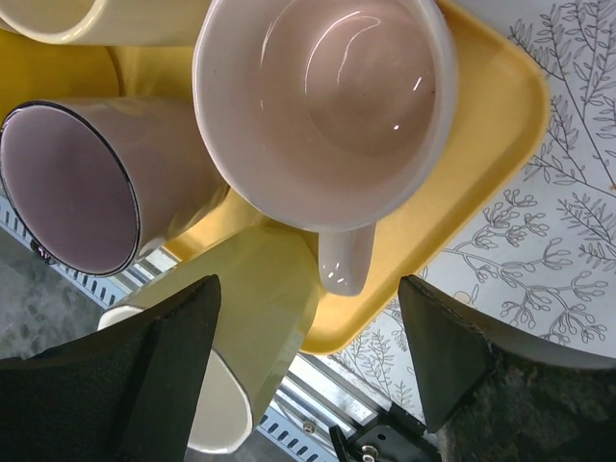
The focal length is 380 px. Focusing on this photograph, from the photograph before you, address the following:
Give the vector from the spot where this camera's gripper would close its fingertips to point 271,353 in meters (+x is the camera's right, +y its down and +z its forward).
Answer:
(-0.017, 0.033, 0.015)

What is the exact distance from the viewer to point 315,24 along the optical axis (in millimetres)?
171

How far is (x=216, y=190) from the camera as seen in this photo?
0.23 metres

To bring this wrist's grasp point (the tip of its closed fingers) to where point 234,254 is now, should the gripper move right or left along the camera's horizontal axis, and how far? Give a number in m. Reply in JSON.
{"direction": "left", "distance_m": 0.039}

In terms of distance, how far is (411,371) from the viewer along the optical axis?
10.19 inches

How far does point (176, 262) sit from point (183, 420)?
0.20 m

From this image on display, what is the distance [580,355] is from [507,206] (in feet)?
0.46

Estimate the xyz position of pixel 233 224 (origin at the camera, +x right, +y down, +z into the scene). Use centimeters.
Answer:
(-5.4, -0.7, 26.1)

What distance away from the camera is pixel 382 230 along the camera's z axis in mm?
222

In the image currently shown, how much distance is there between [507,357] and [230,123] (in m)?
0.12

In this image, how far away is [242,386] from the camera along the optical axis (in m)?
0.14

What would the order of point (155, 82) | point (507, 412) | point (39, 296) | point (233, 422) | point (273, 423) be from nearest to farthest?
1. point (507, 412)
2. point (233, 422)
3. point (155, 82)
4. point (273, 423)
5. point (39, 296)

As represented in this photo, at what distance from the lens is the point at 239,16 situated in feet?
0.42

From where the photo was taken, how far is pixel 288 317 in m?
0.18

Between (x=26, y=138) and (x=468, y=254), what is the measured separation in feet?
0.78

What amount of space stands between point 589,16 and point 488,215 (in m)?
0.09

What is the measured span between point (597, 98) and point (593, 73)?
0.01 m

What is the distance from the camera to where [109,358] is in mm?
70

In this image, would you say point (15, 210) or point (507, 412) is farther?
point (15, 210)

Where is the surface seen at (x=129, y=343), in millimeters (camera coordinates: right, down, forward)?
(-39, 23, 80)

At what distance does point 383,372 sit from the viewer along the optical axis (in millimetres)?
267

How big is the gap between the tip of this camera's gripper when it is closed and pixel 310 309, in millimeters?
66

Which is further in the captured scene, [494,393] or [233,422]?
[233,422]

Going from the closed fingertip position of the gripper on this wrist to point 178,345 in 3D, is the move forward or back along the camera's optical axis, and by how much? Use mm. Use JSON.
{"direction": "back", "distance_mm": 46}

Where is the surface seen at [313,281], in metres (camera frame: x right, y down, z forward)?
(0.001, 0.027, 0.217)

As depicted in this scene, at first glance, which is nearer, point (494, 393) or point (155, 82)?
point (494, 393)

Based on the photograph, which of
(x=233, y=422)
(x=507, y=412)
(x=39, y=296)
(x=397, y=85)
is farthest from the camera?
(x=39, y=296)
